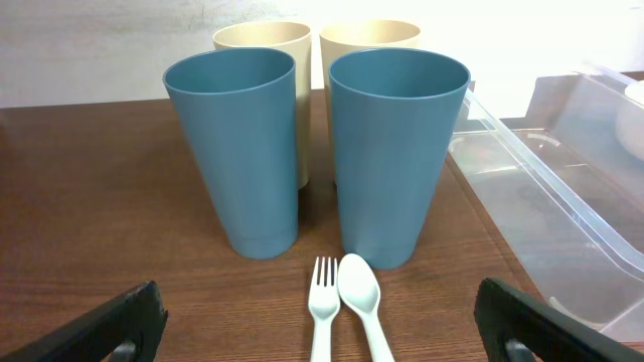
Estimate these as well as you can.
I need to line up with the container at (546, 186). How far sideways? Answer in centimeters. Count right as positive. 16
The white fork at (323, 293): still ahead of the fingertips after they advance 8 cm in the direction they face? yes
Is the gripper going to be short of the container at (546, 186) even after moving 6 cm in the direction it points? yes
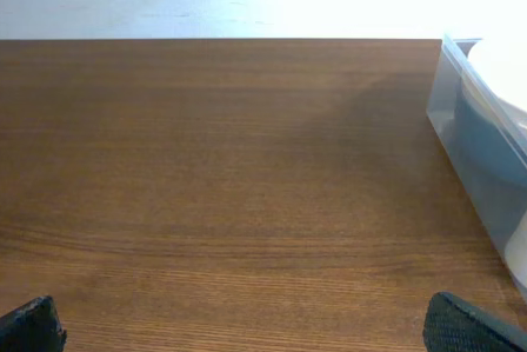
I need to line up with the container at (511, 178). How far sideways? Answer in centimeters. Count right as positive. 20
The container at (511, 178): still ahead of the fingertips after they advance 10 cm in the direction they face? yes
